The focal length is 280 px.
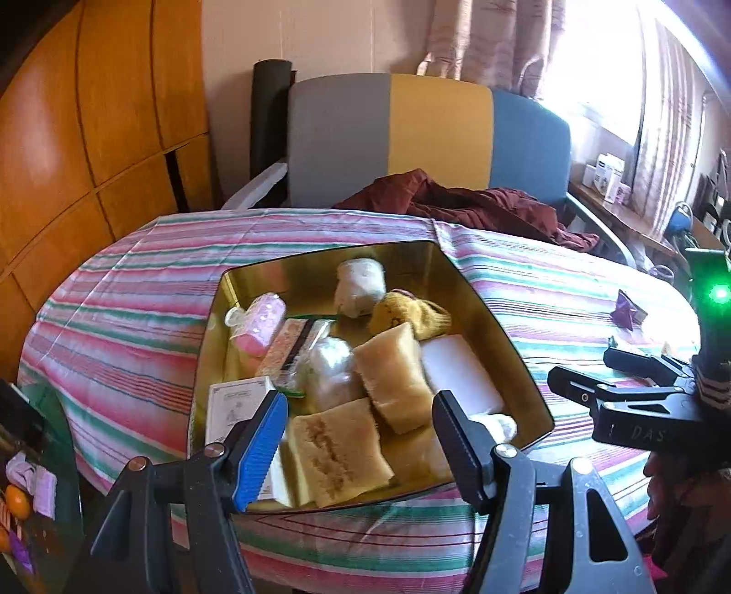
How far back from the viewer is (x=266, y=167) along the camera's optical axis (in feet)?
3.266

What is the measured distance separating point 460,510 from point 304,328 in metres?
0.224

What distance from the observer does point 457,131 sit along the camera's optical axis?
2.600 feet

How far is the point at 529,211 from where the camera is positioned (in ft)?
1.863

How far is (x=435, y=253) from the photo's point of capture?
347 mm

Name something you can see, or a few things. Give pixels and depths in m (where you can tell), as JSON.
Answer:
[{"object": "yellow knitted sock", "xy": [409, 315]}, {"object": "white foam block", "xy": [457, 370], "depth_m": 0.245}, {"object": "purple packet", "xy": [628, 309]}, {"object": "pink case", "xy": [263, 325], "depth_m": 0.279}, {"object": "worktop", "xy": [137, 320], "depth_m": 0.332}, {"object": "small white box", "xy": [233, 407], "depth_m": 0.186}]

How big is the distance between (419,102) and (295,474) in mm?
1082

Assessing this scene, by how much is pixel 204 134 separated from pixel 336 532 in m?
1.538

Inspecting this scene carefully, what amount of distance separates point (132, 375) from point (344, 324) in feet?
0.925

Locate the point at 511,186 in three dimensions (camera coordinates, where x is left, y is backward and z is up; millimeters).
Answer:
(-573, -866, 501)

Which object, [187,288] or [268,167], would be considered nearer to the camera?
[187,288]

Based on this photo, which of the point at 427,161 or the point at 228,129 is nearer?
the point at 427,161

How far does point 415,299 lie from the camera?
11.21 inches

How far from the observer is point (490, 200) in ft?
1.893

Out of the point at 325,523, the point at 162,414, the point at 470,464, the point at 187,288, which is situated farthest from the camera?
the point at 187,288

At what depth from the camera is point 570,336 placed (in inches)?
12.10

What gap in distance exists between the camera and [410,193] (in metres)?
0.607

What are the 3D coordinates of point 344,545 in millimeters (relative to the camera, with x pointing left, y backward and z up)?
(11, -159, -169)
